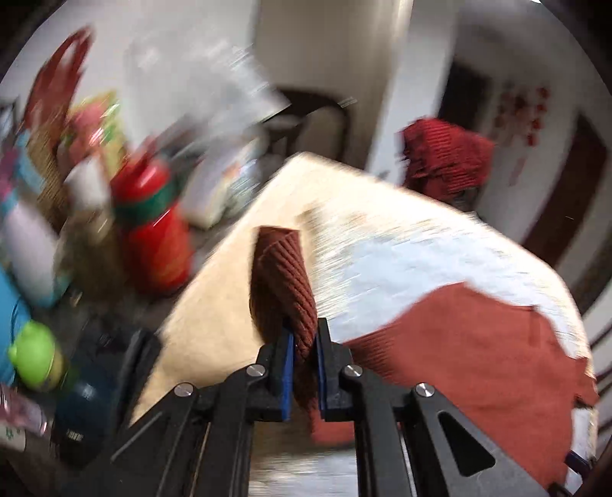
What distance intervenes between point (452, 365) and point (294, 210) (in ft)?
0.95

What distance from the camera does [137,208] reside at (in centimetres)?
15.5

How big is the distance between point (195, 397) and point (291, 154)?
710 mm

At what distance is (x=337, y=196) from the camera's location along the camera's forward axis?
1.316ft

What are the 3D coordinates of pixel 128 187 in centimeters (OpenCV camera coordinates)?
(-14.1, -6.2, 14.6)

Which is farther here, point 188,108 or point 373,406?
point 188,108

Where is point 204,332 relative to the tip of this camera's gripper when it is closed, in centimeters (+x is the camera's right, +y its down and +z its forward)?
(-8.7, 2.7, 5.9)

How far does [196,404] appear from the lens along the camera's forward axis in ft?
0.21

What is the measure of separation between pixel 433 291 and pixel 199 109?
1.249 feet

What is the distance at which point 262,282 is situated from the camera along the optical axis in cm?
12.2

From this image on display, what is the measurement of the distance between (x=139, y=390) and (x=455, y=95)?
12.664 ft

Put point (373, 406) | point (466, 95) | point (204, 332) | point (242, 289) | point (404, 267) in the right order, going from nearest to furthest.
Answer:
point (373, 406), point (204, 332), point (242, 289), point (404, 267), point (466, 95)

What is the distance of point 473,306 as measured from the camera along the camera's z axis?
0.24 metres

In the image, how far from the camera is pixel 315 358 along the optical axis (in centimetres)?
10.2

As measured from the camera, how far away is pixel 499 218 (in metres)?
1.95

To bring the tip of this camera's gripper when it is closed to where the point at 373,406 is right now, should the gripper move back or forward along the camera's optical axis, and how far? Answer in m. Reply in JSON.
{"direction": "back", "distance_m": 0.069}

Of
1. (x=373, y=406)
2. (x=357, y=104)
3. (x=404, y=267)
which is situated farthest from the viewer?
(x=357, y=104)

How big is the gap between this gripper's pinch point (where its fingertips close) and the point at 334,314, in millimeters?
95

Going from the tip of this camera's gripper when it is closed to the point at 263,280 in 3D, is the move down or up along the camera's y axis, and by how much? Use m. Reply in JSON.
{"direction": "up", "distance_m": 0.026}

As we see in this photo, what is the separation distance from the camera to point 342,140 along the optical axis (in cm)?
61.3

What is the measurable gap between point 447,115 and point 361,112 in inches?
110.79

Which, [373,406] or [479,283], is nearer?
[373,406]

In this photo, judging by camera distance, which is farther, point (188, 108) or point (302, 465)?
point (188, 108)

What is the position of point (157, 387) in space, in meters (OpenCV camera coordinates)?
(-0.118, 0.101, 0.145)

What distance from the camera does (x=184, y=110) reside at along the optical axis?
9.52 inches

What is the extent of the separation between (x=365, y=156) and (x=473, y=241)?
27.24 inches

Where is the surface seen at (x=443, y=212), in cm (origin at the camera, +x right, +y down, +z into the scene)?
(31.1, -11.0, 44.4)
